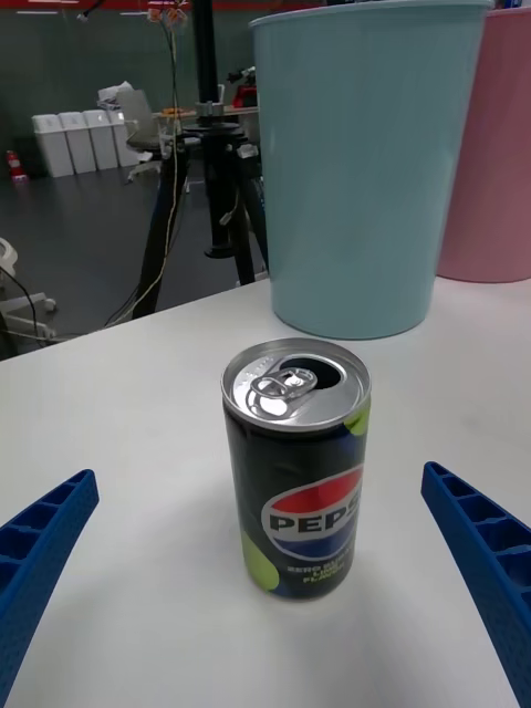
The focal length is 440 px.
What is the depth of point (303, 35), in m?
0.254
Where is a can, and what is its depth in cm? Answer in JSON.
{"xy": [298, 431], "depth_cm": 13.3}
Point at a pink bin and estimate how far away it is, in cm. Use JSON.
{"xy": [489, 217], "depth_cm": 40.4}
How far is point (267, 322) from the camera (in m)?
0.397
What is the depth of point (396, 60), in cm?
24.9
